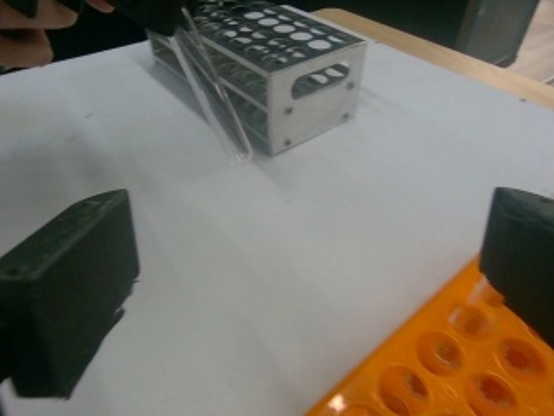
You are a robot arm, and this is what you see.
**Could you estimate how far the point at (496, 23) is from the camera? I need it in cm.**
It's about 152.5 cm away.

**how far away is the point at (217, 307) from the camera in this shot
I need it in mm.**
Close to 220 mm.

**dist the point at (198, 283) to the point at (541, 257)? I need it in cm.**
Best guess: 19.2 cm.

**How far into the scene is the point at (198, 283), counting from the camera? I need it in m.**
It's about 0.232 m away.

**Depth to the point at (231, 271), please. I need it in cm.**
It's 23.8 cm away.

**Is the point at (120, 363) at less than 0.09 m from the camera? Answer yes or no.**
No

